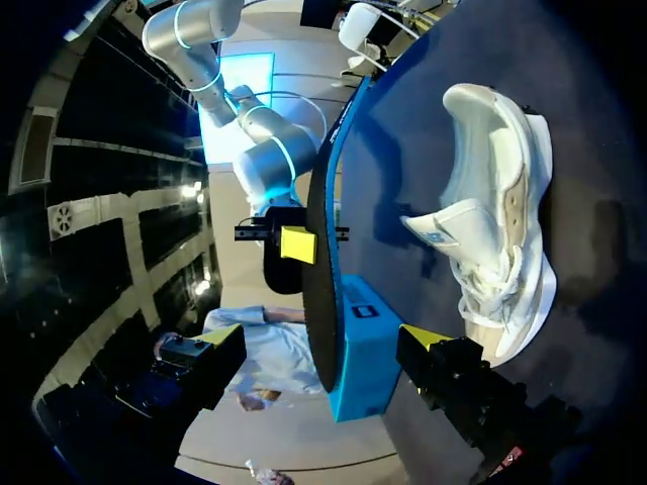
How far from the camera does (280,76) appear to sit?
1580mm

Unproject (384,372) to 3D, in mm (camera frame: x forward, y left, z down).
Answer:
(396, -137, 273)

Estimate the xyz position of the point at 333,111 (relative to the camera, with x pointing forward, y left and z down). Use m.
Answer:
(1.858, -0.114, -1.381)

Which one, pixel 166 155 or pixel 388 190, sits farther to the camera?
pixel 166 155

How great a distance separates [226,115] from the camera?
49.3 centimetres

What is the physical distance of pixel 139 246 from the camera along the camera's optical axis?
10.100ft

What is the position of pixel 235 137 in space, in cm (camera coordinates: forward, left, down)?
(163.3, 78.2, -98.8)

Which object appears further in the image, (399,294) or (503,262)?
(399,294)

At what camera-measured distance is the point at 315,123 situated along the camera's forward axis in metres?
1.91

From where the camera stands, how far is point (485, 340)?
0.15 m

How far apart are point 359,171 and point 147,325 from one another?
4866 millimetres

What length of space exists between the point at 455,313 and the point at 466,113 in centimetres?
27.4

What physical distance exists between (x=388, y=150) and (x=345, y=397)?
606 millimetres

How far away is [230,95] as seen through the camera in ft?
1.51

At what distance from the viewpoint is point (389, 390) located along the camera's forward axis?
1.373ft

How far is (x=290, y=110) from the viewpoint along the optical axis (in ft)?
5.90

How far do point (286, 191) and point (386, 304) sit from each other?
35.9cm

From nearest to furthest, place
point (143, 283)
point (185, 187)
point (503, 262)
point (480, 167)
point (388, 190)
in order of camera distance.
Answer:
point (503, 262) → point (480, 167) → point (388, 190) → point (143, 283) → point (185, 187)

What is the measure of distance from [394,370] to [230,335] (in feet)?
1.44

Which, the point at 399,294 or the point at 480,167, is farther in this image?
the point at 399,294

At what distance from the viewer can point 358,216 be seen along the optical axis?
0.74 metres

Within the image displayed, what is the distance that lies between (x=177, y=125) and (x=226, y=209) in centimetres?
349.8

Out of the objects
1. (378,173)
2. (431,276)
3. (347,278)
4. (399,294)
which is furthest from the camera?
(347,278)
